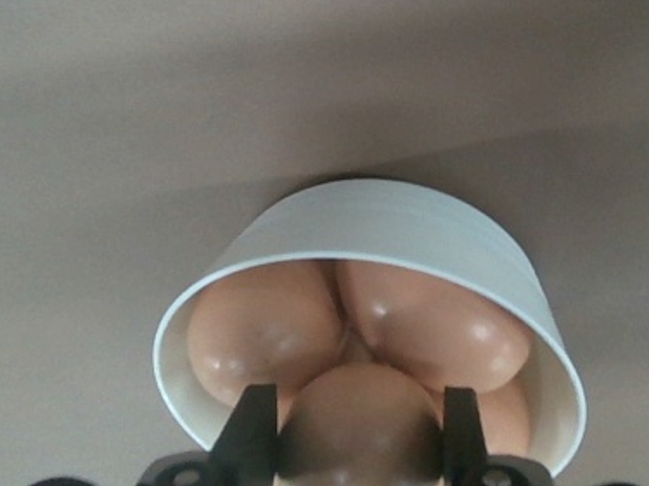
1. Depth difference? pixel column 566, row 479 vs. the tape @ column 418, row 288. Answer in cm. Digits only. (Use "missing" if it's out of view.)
missing
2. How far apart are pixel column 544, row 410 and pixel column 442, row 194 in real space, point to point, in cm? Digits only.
7.0
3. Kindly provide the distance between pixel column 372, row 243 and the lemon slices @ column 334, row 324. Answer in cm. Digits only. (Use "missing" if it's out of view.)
missing
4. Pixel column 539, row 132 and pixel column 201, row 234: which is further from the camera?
pixel column 201, row 234
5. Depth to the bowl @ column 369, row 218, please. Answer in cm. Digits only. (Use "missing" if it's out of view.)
16.8
